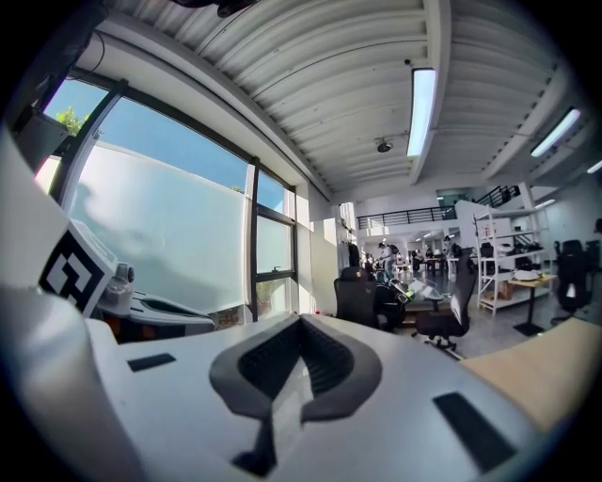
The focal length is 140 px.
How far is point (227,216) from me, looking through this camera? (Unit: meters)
1.308 m
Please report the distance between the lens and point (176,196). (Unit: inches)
34.7 in
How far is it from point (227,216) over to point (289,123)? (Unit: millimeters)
1289 mm
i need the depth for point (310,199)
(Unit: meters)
2.292 m
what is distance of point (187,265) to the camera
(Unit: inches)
37.6 in
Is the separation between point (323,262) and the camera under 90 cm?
No
